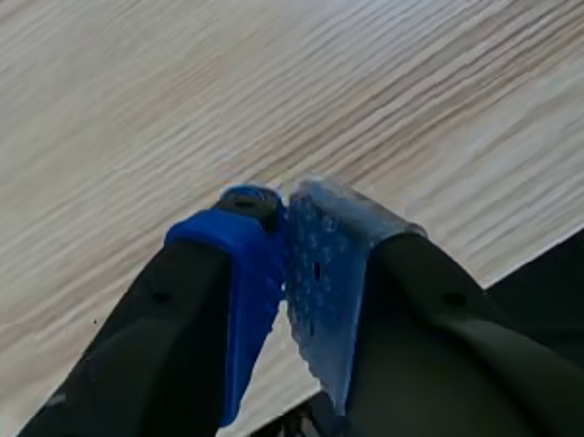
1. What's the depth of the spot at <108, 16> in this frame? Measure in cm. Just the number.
18.9
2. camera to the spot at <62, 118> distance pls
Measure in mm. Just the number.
187
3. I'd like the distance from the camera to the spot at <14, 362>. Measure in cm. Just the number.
18.3
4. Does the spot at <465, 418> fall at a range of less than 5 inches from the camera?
Yes
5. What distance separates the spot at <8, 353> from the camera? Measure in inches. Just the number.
7.2
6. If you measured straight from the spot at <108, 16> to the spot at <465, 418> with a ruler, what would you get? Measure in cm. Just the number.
14.4
